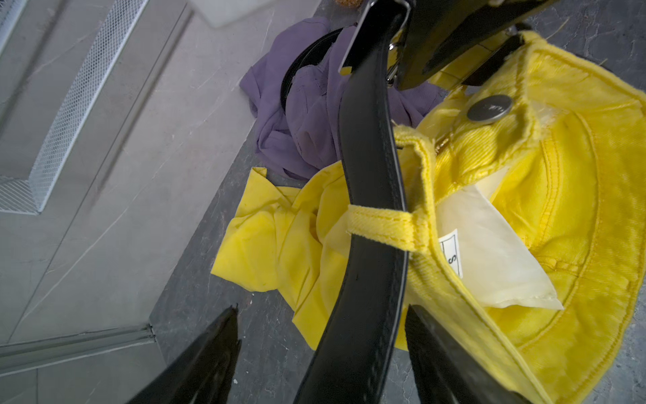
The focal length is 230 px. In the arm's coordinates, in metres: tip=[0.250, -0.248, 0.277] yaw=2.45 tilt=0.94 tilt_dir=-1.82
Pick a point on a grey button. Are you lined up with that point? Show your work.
Grey button: at (489, 109)
Where the gripper would land if it went straight down: (419, 292)
Error right in the image ~ 0.077 m
Error up in the image ~ 0.082 m
Image right, in the arm's axes = (cos(yaw), sin(yaw)) = (cos(2.45), sin(2.45)) = (-0.770, 0.638)
Image up, in the arm's axes = (-sin(yaw), cos(yaw)) = (-0.638, -0.770)
Move = error right * image right + error up * image up = 0.077 * (-0.770, 0.638) + 0.082 * (-0.638, -0.770) = (-0.112, -0.014) m
Goal = tip + move = (0.250, -0.248) + (-0.112, -0.014) = (0.138, -0.262) m
Distance to move = sqrt((-0.112)**2 + (-0.014)**2) = 0.113 m
Lined up (within 0.02 m)? 0.113 >= 0.02, so no
